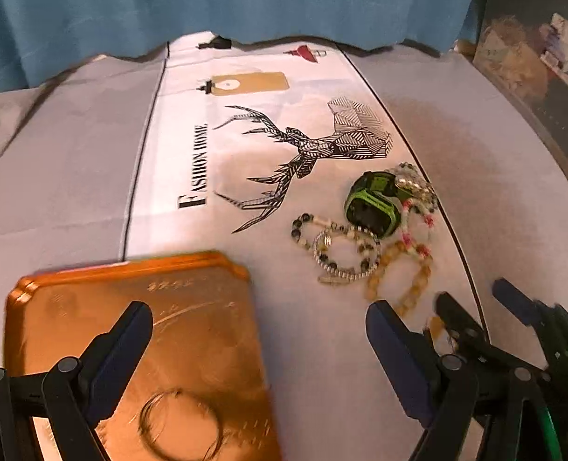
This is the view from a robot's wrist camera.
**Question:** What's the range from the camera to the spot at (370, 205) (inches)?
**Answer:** Roughly 9.2 inches.

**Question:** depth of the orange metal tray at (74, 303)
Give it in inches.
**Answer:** Roughly 8.2 inches.

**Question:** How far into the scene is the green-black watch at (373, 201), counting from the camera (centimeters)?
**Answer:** Roughly 23.2 centimeters.

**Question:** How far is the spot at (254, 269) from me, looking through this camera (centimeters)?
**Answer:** Roughly 23.9 centimeters.

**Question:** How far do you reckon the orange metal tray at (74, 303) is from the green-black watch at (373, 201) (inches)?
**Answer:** Roughly 11.2 inches.

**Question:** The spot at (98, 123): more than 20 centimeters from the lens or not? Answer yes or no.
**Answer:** Yes.

